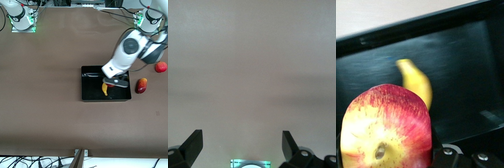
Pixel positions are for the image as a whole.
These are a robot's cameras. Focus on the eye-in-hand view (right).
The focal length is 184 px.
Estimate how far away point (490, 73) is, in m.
0.341
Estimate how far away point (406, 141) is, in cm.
11.3
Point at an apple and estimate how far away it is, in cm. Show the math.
Position in the image: (386, 130)
Edges: (341, 129), (431, 129)
Span in pixels = 431 - 341 = 90 px
Actual span ≈ 5.9 cm
Distance from the camera = focal length · actual span / span in pixels = 184 · 5.9 / 90 = 12.1 cm
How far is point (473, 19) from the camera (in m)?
0.330
